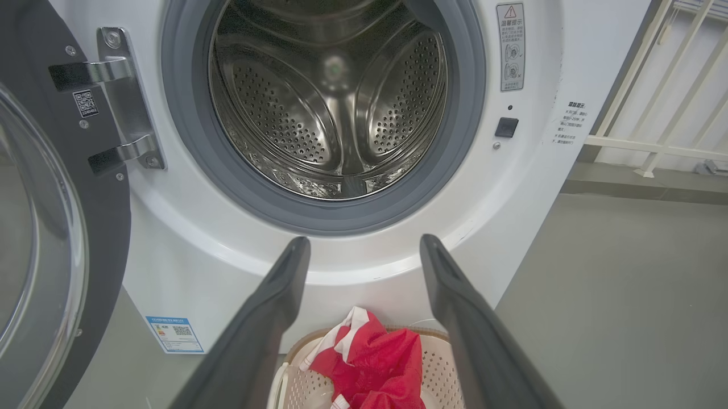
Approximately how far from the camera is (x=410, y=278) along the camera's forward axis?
1.379 ft

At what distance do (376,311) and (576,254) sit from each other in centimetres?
78.1

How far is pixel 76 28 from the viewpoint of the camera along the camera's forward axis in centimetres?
23.4

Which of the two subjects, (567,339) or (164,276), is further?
(567,339)

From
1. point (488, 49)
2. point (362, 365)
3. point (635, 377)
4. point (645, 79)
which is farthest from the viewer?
point (645, 79)

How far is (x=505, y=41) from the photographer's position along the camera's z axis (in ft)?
0.90

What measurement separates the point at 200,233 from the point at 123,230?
0.10 m

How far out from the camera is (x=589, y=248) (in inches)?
35.44

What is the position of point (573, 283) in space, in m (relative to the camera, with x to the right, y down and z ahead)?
(0.592, 0.243, 0.763)

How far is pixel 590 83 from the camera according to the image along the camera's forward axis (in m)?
0.28

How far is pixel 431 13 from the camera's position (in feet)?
0.87

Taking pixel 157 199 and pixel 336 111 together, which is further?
pixel 336 111

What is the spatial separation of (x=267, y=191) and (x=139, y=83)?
0.596 feet

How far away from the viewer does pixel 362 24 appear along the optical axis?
1.624 feet

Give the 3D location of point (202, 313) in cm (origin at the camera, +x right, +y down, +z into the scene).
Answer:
(-25.8, 18.8, 44.2)

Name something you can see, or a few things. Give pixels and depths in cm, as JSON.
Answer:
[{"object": "door", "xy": [51, 228], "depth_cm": 18.6}, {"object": "clothes", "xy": [380, 364], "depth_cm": 38.3}, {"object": "drum", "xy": [335, 102], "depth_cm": 65.4}]

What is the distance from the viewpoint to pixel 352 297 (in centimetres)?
43.7

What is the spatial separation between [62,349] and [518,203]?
452mm
